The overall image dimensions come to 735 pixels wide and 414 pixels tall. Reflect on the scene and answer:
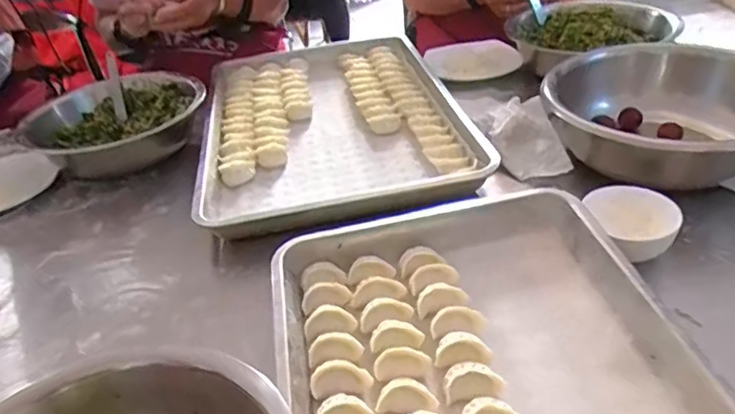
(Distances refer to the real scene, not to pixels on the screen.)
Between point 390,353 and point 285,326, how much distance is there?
10.1 cm

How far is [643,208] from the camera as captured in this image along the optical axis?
24.82 inches

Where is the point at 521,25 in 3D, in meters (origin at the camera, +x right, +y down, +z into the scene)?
(0.286, -0.338, 1.060)

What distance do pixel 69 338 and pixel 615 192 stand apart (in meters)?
0.623

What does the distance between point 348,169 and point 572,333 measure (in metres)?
0.416

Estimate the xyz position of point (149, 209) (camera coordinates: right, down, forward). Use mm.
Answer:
(-312, 4, 813)

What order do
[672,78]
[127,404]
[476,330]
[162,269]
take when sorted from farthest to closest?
[672,78], [162,269], [476,330], [127,404]

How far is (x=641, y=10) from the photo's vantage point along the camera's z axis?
1.009 m

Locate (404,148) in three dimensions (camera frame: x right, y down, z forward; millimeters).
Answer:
(56, -88, 856)

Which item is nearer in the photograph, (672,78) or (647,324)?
(647,324)

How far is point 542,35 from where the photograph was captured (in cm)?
109.0

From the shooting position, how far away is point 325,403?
1.594 feet

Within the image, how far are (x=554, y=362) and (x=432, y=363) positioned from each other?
110mm

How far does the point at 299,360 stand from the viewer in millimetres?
522

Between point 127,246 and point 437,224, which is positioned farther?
point 127,246

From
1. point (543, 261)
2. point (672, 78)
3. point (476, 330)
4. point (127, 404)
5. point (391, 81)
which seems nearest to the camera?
point (127, 404)

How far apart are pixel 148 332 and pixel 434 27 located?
39.47 inches

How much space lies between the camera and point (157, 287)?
65.8 centimetres

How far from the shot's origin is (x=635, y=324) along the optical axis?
514 mm

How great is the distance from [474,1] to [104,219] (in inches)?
33.71

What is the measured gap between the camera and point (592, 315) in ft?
1.810

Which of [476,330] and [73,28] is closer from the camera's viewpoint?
[476,330]

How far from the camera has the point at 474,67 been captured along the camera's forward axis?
1.080m
